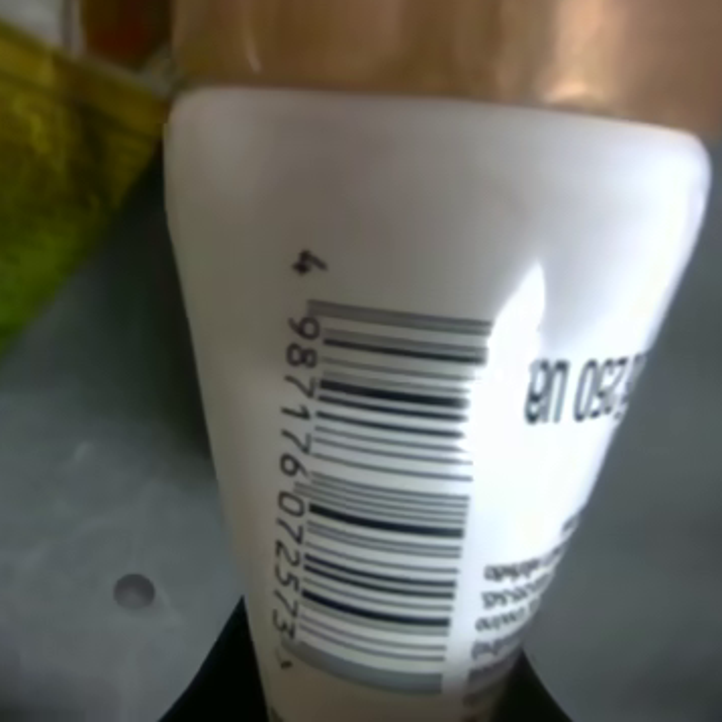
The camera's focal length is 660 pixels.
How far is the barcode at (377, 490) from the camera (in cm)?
6.2
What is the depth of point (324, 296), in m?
0.060
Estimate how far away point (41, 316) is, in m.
0.097
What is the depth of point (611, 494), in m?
0.113
